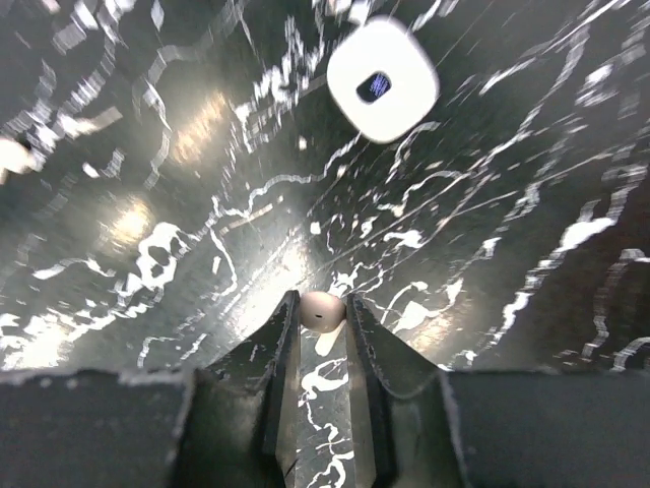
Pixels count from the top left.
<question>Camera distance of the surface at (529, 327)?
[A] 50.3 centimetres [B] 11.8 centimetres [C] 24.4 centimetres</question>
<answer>[C] 24.4 centimetres</answer>
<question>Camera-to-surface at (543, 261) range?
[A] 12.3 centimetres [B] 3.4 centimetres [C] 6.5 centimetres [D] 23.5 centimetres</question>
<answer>[D] 23.5 centimetres</answer>
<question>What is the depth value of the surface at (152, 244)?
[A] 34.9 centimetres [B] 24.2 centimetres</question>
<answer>[B] 24.2 centimetres</answer>
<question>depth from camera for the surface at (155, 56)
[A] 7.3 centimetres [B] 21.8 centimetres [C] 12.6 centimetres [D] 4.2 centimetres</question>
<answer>[B] 21.8 centimetres</answer>
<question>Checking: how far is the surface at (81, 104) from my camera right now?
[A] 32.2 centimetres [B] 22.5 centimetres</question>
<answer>[B] 22.5 centimetres</answer>
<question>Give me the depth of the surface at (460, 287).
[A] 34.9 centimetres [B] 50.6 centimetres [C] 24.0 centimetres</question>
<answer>[C] 24.0 centimetres</answer>
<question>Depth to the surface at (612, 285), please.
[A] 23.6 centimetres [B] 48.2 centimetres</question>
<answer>[A] 23.6 centimetres</answer>
